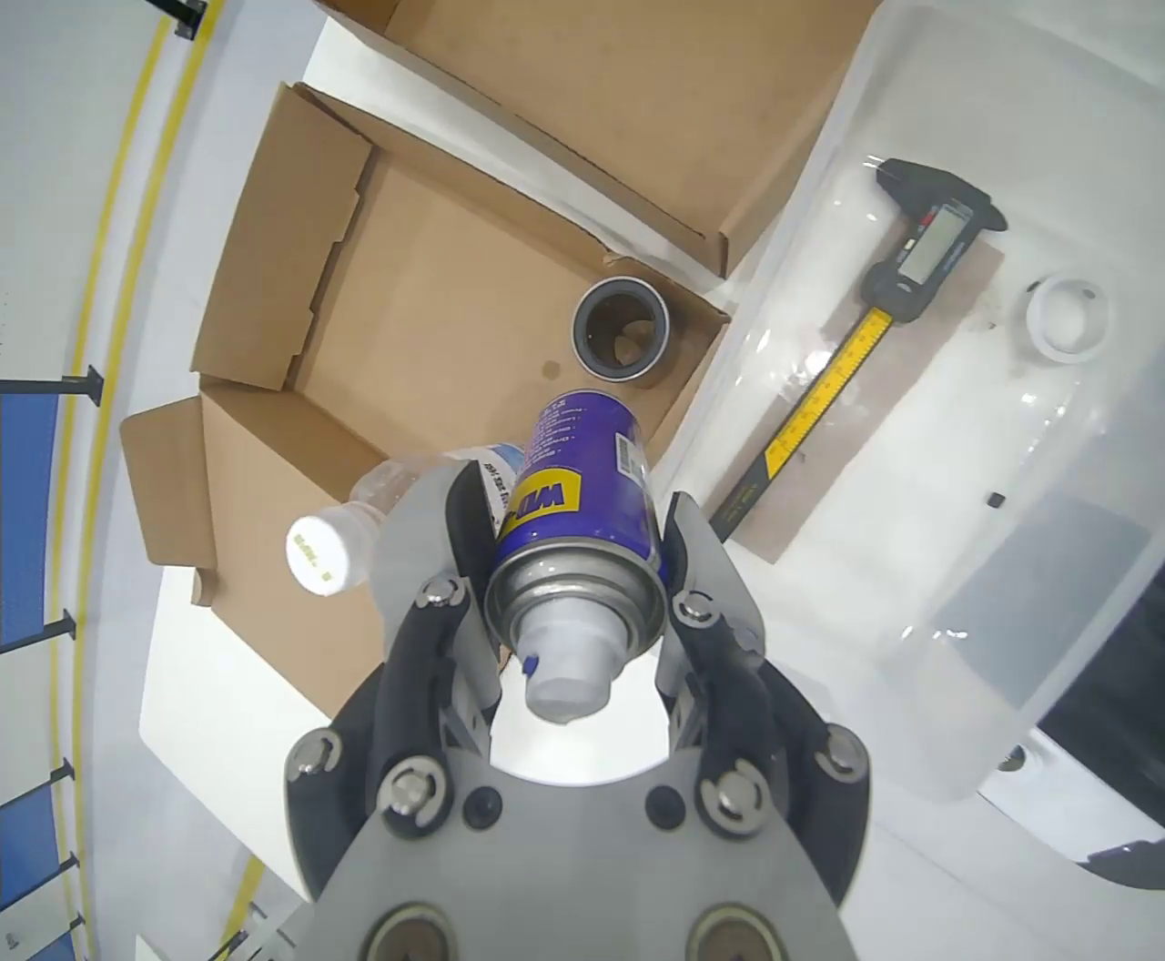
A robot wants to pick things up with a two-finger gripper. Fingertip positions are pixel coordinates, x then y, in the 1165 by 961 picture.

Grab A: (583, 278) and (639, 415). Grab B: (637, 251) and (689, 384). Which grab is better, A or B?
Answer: A

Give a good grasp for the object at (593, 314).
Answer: [[621, 266], [625, 410]]

